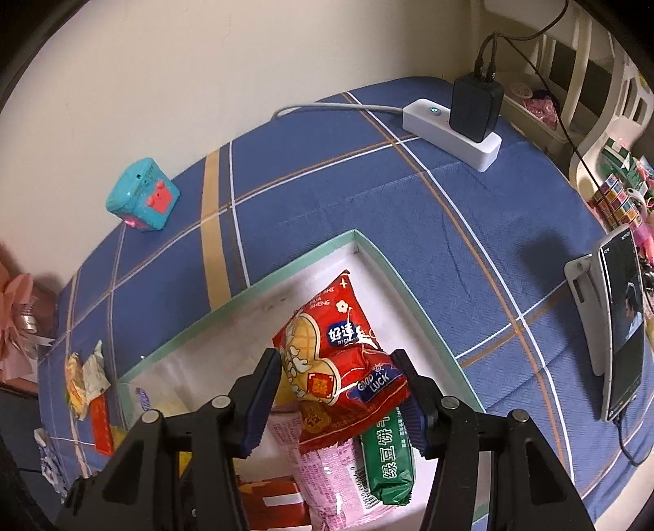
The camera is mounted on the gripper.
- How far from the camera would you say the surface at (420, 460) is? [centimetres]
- about 14 cm
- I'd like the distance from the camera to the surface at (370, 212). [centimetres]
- about 22 cm
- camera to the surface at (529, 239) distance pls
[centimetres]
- about 18 cm
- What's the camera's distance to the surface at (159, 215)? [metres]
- about 0.27 m
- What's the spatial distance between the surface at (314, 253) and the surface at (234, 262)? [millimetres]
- about 92 mm
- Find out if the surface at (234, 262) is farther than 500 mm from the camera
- no
